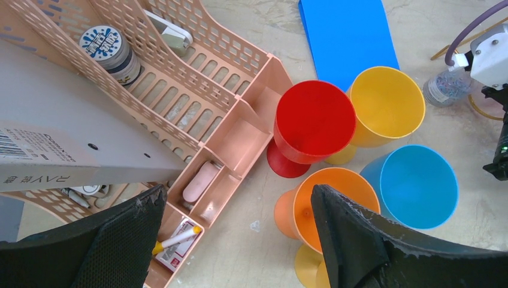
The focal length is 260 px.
<question>Knock the red cup at (314,126) into the blue cup at (411,178): which way does the blue cup at (411,178) go on camera, left or right?</question>
<answer>right</answer>
<question>Would a small move of the gripper to the camera's right take it farther from the red cup at (314,126)?</question>
<answer>no</answer>
<question>Viewed from the camera, which direction does the yellow cup at (385,95) move if it trades places with the orange cup at (293,215): right or left?</question>
<answer>left</answer>
<question>Splitting the picture with one vertical line so the yellow cup at (385,95) and the orange cup at (293,215) land on different sides, which side gets the orange cup at (293,215): left or right?</question>
<answer>left</answer>
<question>Would swinging the camera left bring the blue cup at (411,178) closer to the middle of the image?</question>
<answer>no</answer>
